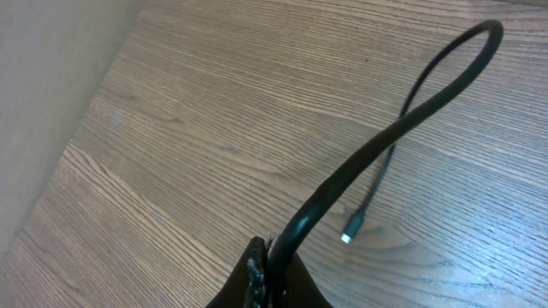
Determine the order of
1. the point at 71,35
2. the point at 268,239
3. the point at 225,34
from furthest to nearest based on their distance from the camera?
the point at 71,35
the point at 225,34
the point at 268,239

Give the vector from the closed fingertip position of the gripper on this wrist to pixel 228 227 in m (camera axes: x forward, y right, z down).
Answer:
(0.235, -0.055, 0.052)

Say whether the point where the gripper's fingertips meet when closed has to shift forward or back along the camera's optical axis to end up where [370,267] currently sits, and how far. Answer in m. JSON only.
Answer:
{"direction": "forward", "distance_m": 0.169}

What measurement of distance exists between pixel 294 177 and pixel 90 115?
0.40 m

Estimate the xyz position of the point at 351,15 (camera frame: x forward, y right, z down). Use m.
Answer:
(0.336, 0.093, -0.169)

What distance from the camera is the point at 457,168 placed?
25.6 cm

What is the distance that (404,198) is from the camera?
0.876 ft

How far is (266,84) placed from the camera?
35.8 centimetres

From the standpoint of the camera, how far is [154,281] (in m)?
0.35

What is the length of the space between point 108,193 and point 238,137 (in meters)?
0.23

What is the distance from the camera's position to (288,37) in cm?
36.3

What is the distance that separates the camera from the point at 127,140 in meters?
0.43

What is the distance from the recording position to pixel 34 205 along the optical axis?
0.48 metres

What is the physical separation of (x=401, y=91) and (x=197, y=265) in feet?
1.00

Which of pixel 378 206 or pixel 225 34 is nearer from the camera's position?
pixel 378 206

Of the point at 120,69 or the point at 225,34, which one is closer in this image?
the point at 225,34

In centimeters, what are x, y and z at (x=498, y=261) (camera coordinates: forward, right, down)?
(22.9, 18.7, 8.9)

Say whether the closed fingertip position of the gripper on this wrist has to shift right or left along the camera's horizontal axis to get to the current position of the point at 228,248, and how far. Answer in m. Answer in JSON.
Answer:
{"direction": "left", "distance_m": 0.054}

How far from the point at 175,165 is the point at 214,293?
171 mm

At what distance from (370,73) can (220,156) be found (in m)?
0.20

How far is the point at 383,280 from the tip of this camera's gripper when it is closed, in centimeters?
20.9

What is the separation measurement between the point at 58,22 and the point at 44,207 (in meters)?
0.30

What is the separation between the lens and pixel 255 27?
388 mm

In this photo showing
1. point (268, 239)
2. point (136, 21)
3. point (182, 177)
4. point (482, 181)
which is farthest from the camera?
point (136, 21)

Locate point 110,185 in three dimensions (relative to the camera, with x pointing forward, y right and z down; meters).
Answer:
(0.421, -0.251, 0.047)

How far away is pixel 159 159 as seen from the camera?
39.6 cm

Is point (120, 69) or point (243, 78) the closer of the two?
point (243, 78)
